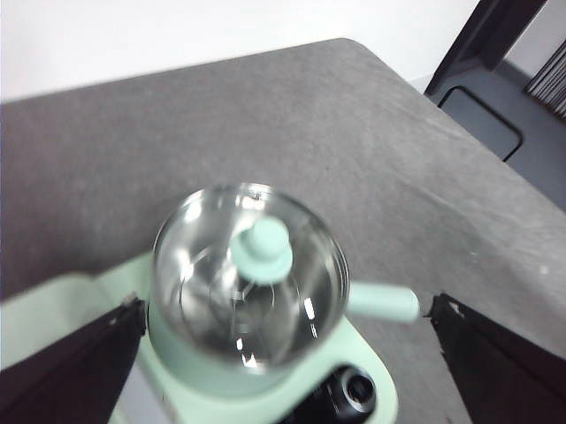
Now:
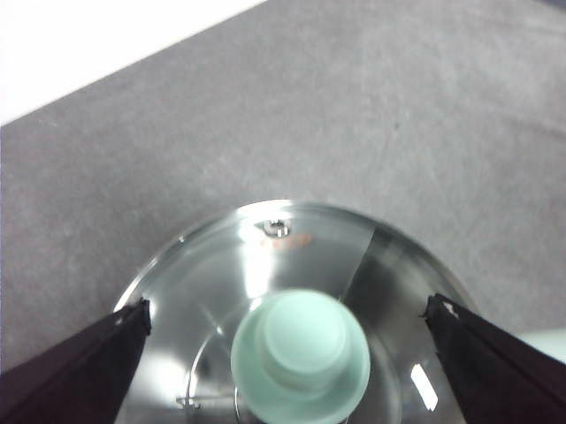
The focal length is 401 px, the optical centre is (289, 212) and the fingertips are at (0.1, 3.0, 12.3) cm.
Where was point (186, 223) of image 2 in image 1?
[171, 200]
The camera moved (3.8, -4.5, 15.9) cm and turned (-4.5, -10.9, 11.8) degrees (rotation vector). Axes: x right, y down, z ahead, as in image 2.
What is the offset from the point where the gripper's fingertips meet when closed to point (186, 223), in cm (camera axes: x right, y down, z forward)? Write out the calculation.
Match in image 1: (171, 200)
Lens distortion: small
Corrected for the turn = (171, 200) rotated by (4.5, 10.9, -11.8) degrees = (247, 185)
Shift in x = 247 - 186 = 61 px
Pixels from centre = 247 - 289 = -42 px
Depth = (focal length · move right - pixels from centre · move ahead) / shift = (401 · 3.8 - (-42) · 15.9) / 61 = (1523.8 - (-667.8)) / 61 = 2191.6 / 61 = 35.9 cm
Right of the camera = (x - centre x) · depth / focal length = (186 - 289) · 35.9 / 401 = -9.2 cm
Down from the camera = (y - centre y) · depth / focal length = (223 - 212) · 35.9 / 401 = 1.0 cm
Offset = (right, down, depth) - fingertips = (-9.2, 1.0, 35.9) - (0.1, 3.0, 12.3) = (-9.3, -2.0, 23.6) cm
Between the fingers? no
